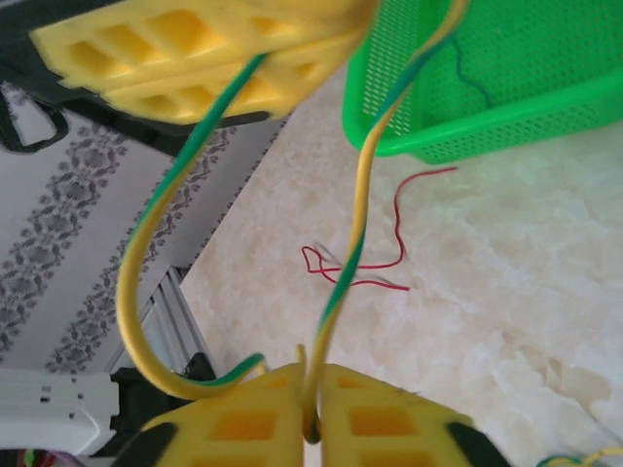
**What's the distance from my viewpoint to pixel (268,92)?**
3.3 inches.

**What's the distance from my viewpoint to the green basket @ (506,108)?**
10.4 inches.

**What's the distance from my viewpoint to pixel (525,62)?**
14.6 inches.

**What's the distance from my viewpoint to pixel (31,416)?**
12.8 inches.

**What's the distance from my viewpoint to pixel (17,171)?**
20.6 inches.

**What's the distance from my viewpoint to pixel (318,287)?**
17.9 inches.

